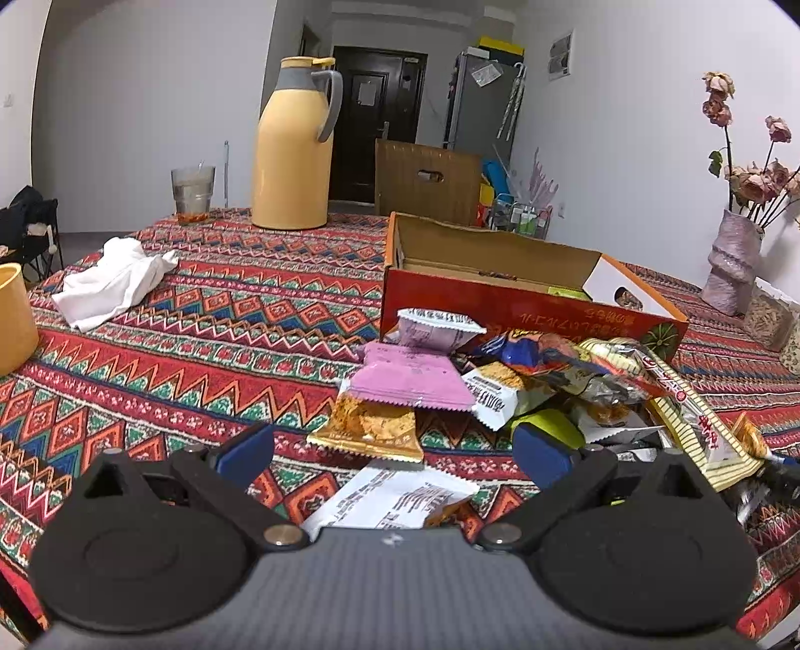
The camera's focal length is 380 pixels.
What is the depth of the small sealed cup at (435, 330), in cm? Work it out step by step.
Real size ≈ 5.3 cm
Opposite edges: (397, 323), (471, 338)
Apparent size = √((471 - 397)² + (338 - 323)²) = 76 px
Depth = focal length · real size / apparent size = 380 · 5.3 / 76 = 26.5 cm
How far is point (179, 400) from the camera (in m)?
0.221
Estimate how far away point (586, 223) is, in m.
1.579
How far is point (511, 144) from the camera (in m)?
2.715
